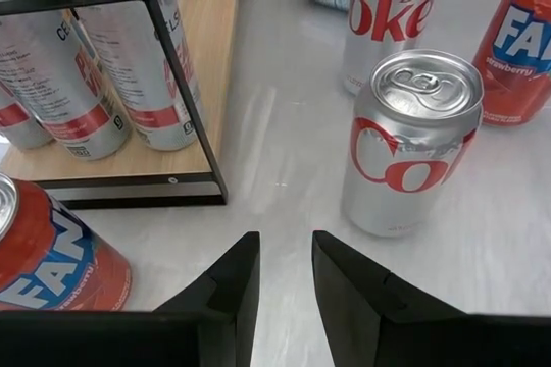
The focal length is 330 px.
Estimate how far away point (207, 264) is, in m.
0.259
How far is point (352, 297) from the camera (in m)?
0.070
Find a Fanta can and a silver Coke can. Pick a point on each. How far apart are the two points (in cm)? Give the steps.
Fanta can: at (6, 256), depth ≈ 14.9 cm
Silver Coke can: at (413, 144), depth ≈ 16.2 cm
Gap across the image ≈ 19.9 cm
Depth gap = 16.2 − 14.9 = 1.3 cm
Distance = √(gap across the image² + depth gap²) = √(19.9² + 1.3²) = 19.9 cm
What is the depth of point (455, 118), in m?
0.156
